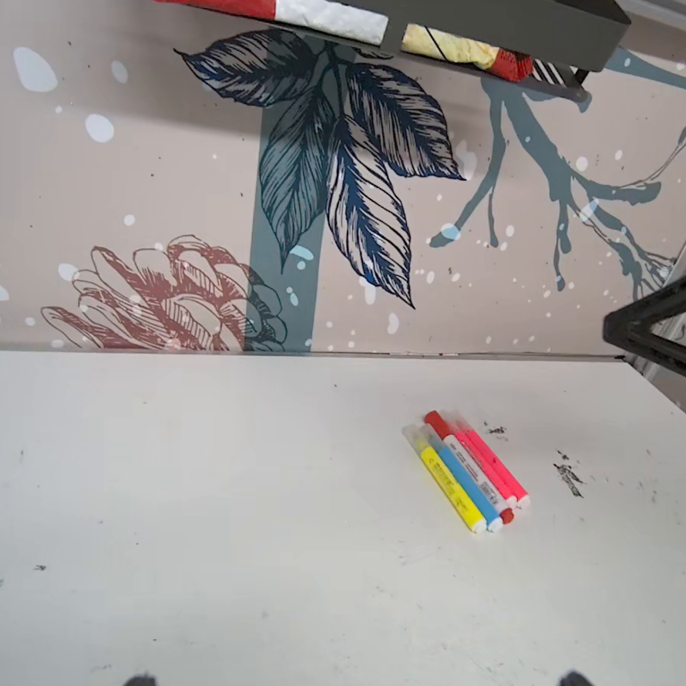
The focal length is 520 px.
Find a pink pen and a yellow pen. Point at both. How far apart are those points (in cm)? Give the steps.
Pink pen: at (501, 476), depth ≈ 52.2 cm
Yellow pen: at (413, 432), depth ≈ 56.9 cm
Difference in the image plane ≈ 9.1 cm
Depth difference = 56.9 - 52.2 = 4.7 cm
Total distance = √(difference in the image plane² + depth difference²) = √(9.1² + 4.7²) = 10.2 cm
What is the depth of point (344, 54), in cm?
52.3
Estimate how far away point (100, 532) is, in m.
0.39
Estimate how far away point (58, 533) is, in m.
0.38
